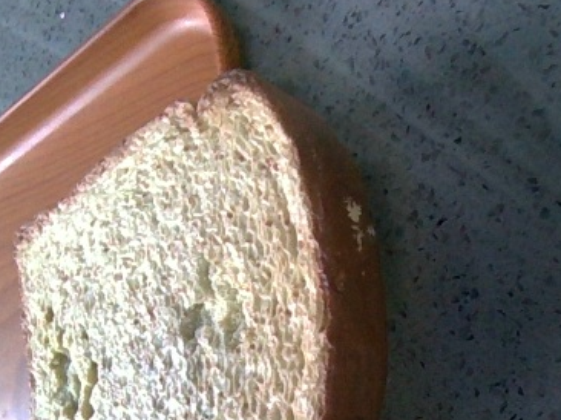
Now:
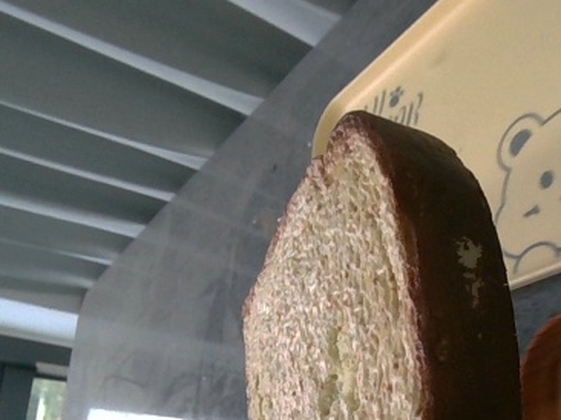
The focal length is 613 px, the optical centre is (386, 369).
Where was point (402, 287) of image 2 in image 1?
moved
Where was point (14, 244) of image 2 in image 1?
out of view
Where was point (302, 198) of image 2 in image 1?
moved
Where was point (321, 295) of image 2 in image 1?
moved
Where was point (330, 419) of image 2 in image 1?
moved
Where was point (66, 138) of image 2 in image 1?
out of view
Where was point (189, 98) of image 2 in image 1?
out of view
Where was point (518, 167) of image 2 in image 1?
out of view
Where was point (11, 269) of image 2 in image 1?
out of view
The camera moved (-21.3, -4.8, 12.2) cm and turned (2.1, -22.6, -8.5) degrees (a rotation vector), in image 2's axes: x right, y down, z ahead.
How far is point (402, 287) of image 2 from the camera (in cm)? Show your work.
In image 1: it moved, so can't triangulate
Depth: about 9.4 cm
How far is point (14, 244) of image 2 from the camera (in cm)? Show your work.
In image 1: out of view, so can't triangulate
Depth: about 103.4 cm
